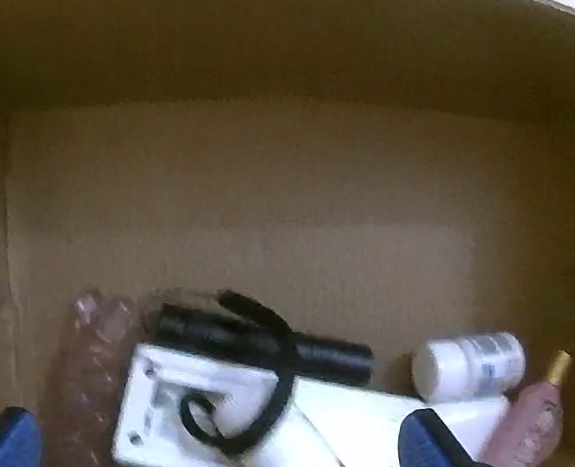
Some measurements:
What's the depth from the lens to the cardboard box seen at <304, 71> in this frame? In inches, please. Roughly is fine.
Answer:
7 inches
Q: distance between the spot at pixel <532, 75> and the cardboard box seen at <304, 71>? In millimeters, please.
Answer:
91 millimeters
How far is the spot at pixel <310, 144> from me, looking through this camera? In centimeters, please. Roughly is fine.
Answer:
20 centimeters
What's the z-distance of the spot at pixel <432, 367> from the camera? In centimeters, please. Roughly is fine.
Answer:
19 centimeters
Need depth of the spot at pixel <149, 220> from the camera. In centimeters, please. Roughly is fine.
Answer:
19 centimeters
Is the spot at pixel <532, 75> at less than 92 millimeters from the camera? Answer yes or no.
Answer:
No
